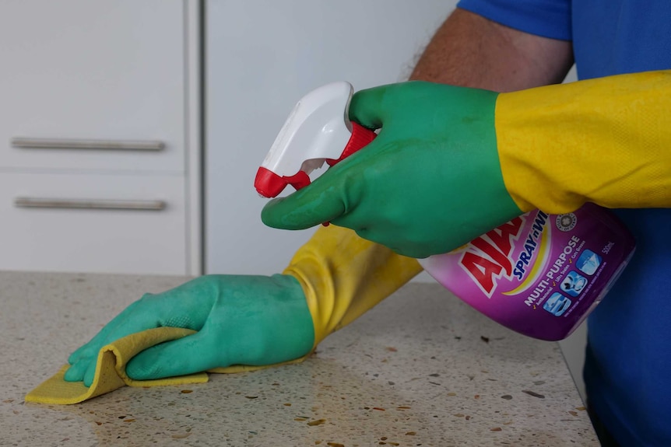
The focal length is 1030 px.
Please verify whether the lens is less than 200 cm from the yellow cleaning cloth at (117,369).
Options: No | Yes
Yes
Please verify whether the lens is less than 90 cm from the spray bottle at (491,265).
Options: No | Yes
Yes
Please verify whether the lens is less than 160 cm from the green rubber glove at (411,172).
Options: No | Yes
Yes
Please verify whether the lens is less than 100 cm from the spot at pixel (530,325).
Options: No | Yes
Yes
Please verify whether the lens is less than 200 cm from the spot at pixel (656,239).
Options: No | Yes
Yes
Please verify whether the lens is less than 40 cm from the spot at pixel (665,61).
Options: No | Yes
No
